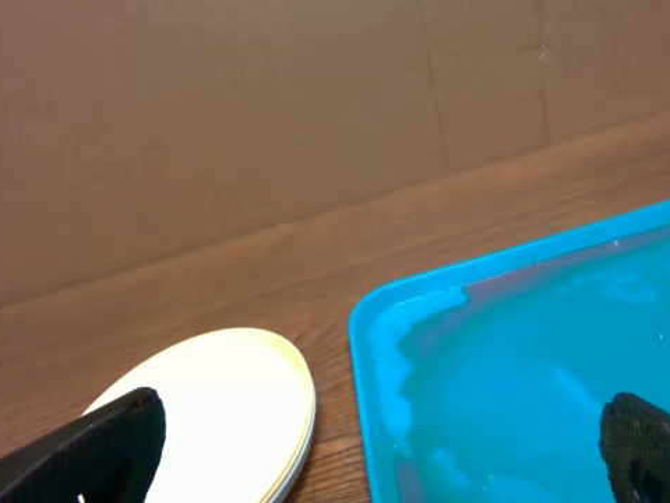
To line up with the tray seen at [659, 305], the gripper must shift right.
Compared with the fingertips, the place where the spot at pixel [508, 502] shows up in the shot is lower.
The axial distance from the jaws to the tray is 20.3 cm.
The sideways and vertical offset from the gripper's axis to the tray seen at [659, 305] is 19.7 cm right and 10.3 cm down.
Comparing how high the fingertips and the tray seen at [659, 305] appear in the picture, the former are lower.
